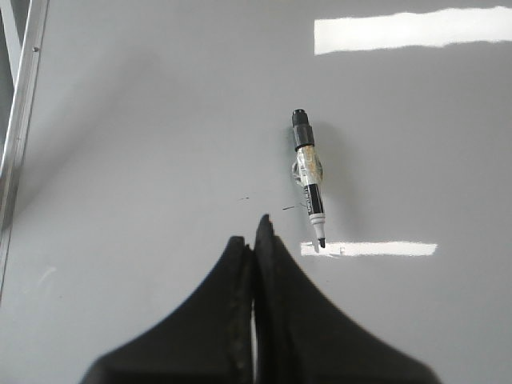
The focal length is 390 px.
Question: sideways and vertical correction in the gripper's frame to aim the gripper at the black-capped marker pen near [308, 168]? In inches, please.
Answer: Shift 2 inches to the right and 2 inches down.

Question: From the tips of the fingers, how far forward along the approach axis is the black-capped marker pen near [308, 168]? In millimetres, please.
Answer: About 249 millimetres, forward only.

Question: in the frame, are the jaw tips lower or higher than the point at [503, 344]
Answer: In the frame, the jaw tips appear higher than the point at [503, 344].

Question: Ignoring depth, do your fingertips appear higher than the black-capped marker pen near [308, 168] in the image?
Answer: No.

